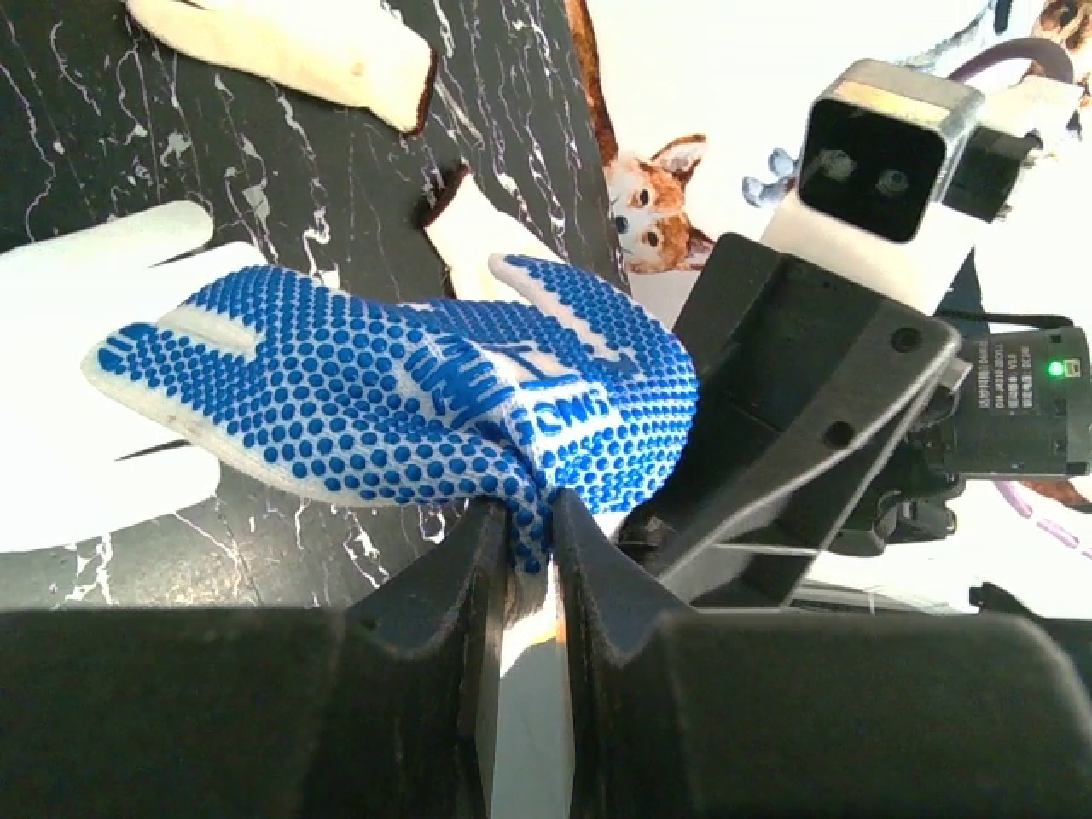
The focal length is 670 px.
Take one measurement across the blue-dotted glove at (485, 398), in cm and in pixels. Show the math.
Physical size: about 12.3 cm
Edges: (192, 297), (674, 463)
Size in the image = sqrt((674 - 192)^2 + (463 - 297)^2) = 510 px
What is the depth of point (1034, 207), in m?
0.578
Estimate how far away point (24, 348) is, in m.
0.277
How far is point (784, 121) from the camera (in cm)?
66.0
